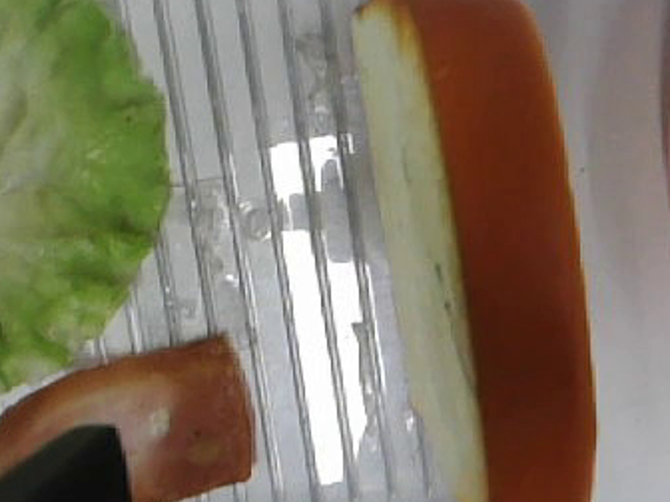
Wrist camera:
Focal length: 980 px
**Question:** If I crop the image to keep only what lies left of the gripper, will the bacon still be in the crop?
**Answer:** yes

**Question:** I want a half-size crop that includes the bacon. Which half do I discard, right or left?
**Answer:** right

